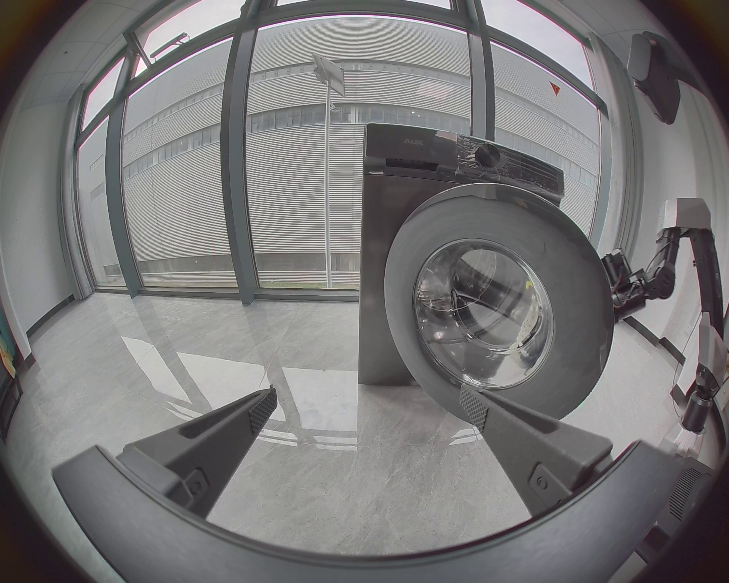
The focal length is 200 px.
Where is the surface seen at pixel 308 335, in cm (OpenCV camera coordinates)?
(-30.1, 23.1, 100.3)

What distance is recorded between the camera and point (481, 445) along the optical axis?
495 mm

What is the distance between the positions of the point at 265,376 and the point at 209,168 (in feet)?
4.454

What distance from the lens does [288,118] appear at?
0.891 meters

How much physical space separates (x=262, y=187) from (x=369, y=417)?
1.353 m

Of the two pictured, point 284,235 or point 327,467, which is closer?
point 327,467

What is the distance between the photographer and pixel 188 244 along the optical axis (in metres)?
1.190

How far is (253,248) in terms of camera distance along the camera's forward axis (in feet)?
4.067

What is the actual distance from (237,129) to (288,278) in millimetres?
1032

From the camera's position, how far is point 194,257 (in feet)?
4.057

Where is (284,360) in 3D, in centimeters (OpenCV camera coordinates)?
(-37.3, 31.3, 83.6)

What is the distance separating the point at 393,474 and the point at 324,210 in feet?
4.222

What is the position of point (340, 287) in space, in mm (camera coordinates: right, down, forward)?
(-179, -27, 1377)

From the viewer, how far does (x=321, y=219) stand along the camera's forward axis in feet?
3.850

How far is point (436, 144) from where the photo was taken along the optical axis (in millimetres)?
369

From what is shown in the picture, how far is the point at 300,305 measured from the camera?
1.288 m

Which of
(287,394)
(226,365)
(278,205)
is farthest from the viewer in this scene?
(278,205)

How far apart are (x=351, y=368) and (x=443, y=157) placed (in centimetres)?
80.6

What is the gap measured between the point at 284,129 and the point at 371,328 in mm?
1235

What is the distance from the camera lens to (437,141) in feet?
1.204

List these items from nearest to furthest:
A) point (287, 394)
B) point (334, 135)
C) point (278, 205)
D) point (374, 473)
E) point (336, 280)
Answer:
1. point (374, 473)
2. point (287, 394)
3. point (334, 135)
4. point (278, 205)
5. point (336, 280)

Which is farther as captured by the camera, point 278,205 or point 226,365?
point 278,205

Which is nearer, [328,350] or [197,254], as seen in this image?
[328,350]
